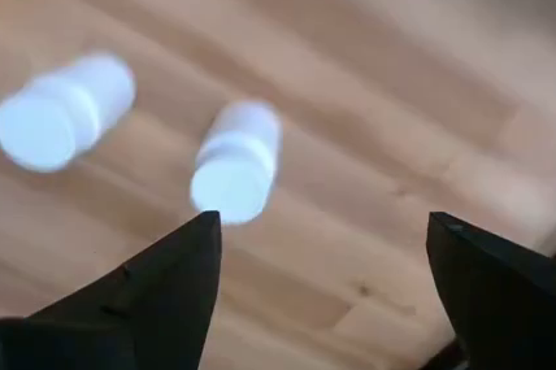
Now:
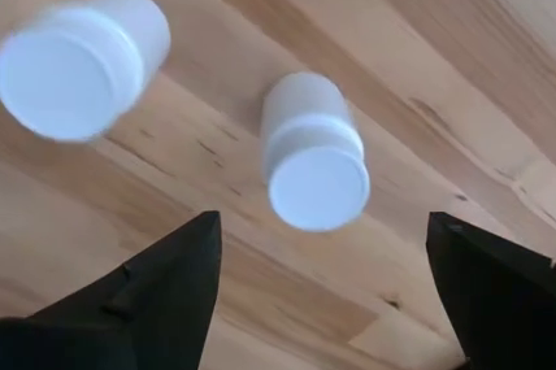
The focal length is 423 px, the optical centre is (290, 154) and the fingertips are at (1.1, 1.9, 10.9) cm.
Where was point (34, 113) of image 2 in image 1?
[27, 154]
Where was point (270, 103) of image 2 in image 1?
[214, 124]
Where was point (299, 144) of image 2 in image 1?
[210, 157]
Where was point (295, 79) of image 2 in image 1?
[234, 106]
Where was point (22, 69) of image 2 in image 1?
[15, 124]
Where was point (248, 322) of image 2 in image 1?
[238, 311]
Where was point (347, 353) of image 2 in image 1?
[333, 341]
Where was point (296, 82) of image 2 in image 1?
[233, 108]
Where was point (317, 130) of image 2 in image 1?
[225, 145]
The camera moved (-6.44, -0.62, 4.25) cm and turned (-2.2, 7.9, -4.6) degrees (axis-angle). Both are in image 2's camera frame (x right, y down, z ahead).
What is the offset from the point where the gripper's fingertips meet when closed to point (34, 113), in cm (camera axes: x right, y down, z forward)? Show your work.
Same point in image 1: (27, 154)
Lens distortion: small
Without the rotation = (27, 154) rotated by (2.2, -7.9, 4.6) degrees = (-61, 111)
Parallax in x = -61 - 34 = -95 px
Pixels from centre = -61 - 290 = -351 px
Depth = (focal length * move right - pixels from centre * move ahead) / parallax = (423 * (-6.44) - (-351) * 4.25) / (-95) = (-2724.12 - (-1491.75)) / (-95) = -1232.37 / (-95) = 13.0 cm
Right of the camera = (x - centre x) * depth / focal length = (34 - 290) * 13.0 / 423 = -7.9 cm
Down from the camera = (y - centre y) * depth / focal length = (113 - 154) * 13.0 / 423 = -1.3 cm
From the fingertips = (right, down, depth) - fingertips = (-7.9, -1.3, 13.0) - (1.1, 1.9, 10.9) = (-9.0, -3.2, 2.1) cm
Would the fingertips close on that exact spot? no
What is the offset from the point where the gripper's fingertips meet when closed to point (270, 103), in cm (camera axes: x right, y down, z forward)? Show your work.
Same point in image 1: (214, 124)
Lens distortion: small
Without the rotation = (214, 124) rotated by (2.2, -7.9, 4.6) degrees = (155, 98)
Parallax in x = 155 - 270 = -115 px
Pixels from centre = 155 - 290 = -135 px
Depth = (focal length * move right - pixels from centre * move ahead) / parallax = (423 * (-6.44) - (-135) * 4.25) / (-115) = (-2724.12 - (-573.75)) / (-115) = -2150.37 / (-115) = 18.7 cm
Right of the camera = (x - centre x) * depth / focal length = (270 - 290) * 18.7 / 423 = -0.9 cm
Down from the camera = (y - centre y) * depth / focal length = (103 - 154) * 18.7 / 423 = -2.3 cm
From the fingertips = (right, down, depth) - fingertips = (-0.9, -2.3, 18.7) - (1.1, 1.9, 10.9) = (-2.0, -4.2, 7.8) cm
Would the fingertips close on that exact spot? no
